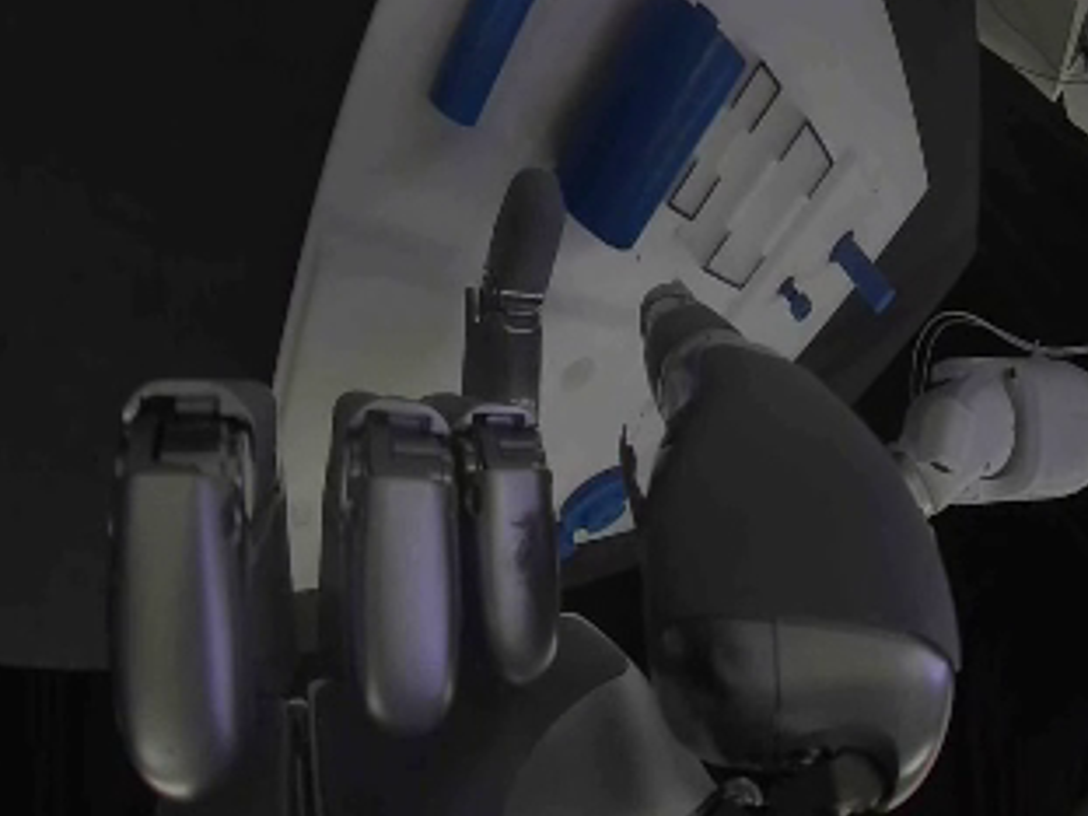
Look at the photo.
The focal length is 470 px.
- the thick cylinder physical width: 3 cm.
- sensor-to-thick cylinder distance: 12 cm.
